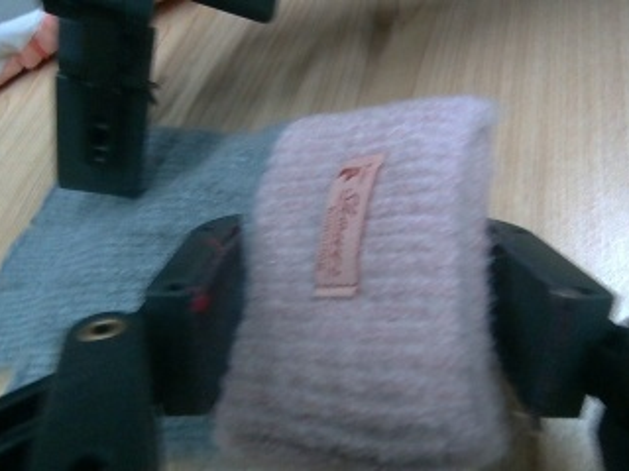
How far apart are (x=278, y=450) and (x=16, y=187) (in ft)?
0.59

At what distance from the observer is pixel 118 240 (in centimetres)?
12.8

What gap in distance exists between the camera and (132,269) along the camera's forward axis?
117mm

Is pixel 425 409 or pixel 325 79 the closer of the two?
pixel 425 409

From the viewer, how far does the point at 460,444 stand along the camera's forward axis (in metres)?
0.07

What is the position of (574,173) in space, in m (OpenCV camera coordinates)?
(0.071, -0.017, 0.115)

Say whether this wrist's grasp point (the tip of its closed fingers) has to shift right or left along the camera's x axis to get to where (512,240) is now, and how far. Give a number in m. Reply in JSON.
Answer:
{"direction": "right", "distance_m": 0.029}

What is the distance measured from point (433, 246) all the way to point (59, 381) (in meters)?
0.06

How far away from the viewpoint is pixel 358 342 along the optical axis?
77 mm

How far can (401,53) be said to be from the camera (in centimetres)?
16.1

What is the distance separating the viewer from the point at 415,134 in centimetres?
9.2

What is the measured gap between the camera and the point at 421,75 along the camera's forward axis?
5.97 inches

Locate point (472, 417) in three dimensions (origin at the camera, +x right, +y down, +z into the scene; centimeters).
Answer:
(2.6, 3.0, 7.0)

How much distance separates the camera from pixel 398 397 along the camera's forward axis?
2.84 inches

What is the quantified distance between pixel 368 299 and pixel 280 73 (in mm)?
128

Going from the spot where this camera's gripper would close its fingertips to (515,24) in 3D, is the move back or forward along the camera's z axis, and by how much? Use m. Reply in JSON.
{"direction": "forward", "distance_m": 0.037}

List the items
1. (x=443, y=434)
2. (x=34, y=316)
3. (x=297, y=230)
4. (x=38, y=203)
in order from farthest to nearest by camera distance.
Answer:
(x=38, y=203), (x=34, y=316), (x=297, y=230), (x=443, y=434)

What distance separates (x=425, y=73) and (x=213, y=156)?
8.1cm

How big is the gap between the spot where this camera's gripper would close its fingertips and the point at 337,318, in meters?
0.03

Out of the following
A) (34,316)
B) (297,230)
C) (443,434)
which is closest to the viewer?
(443,434)

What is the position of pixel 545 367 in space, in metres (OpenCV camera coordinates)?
(0.038, 0.022, 0.068)

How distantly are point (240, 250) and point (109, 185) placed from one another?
67 millimetres

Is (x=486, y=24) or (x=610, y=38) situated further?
(x=486, y=24)

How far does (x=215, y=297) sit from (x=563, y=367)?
0.194 feet

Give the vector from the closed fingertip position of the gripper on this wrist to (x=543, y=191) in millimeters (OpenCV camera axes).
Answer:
(52, -20, 2)

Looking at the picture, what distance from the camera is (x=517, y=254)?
0.08 metres

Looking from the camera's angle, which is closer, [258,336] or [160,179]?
[258,336]
